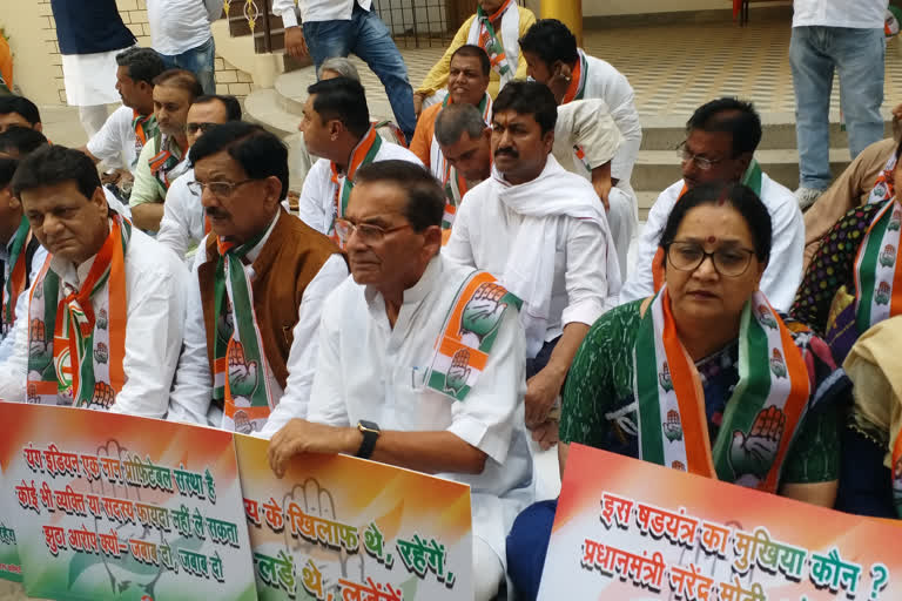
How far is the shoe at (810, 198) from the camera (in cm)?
538.3
